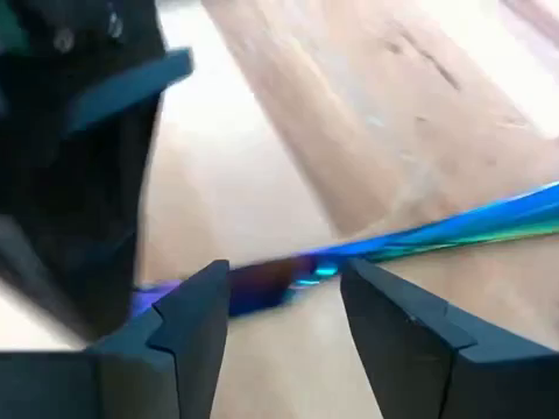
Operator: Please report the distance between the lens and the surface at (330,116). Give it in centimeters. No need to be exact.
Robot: Roughly 18cm.
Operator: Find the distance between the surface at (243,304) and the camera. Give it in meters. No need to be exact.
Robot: About 0.15m.
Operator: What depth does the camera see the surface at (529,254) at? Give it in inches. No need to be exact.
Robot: Around 6in.
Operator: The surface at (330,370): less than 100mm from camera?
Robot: No.
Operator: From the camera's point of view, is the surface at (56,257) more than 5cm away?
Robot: Yes.
